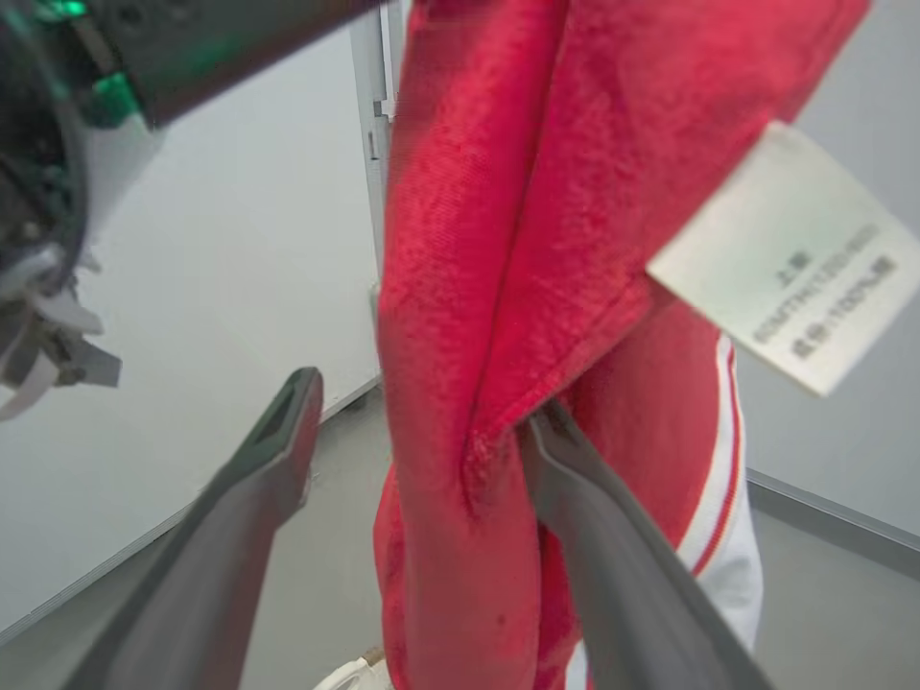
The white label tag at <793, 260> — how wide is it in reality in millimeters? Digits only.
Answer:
28
